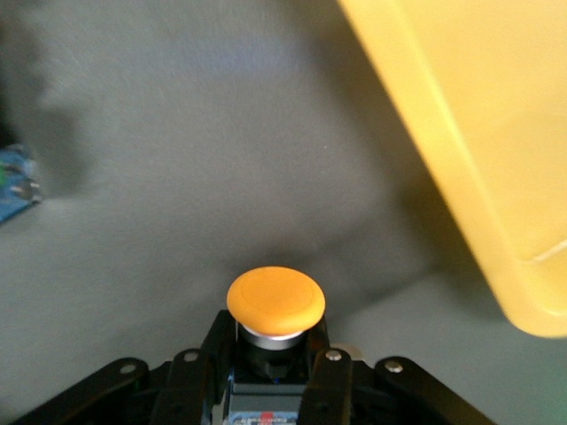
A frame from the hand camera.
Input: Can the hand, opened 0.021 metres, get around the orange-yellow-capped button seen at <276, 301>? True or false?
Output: false
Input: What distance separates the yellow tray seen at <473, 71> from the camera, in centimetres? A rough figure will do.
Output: 14
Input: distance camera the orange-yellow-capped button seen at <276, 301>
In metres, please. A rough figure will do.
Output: 0.13
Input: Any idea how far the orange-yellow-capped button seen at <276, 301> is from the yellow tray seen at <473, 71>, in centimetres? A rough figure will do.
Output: 13
